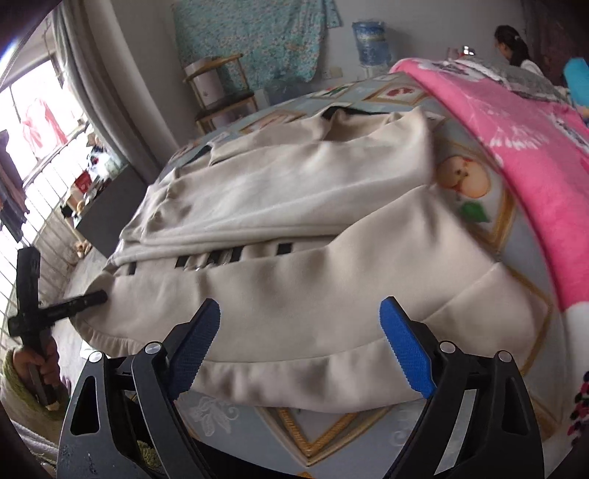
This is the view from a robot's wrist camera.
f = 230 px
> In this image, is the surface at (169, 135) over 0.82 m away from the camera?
yes
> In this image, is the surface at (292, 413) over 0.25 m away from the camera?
no
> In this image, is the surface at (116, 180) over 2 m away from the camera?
no
